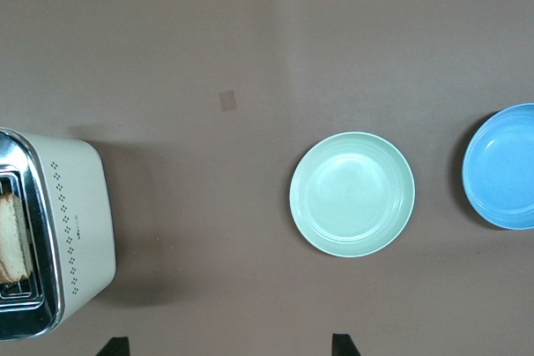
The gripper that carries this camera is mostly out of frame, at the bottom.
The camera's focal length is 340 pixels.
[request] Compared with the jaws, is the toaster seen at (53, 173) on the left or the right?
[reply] left
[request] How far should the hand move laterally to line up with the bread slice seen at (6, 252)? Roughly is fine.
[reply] left: 26 cm
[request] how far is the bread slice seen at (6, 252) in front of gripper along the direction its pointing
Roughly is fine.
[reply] 21 cm
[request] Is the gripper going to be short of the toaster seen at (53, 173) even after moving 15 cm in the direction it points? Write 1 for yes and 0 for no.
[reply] 1
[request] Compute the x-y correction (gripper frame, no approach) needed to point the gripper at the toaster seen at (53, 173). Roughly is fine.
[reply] left: 23 cm, then up: 9 cm
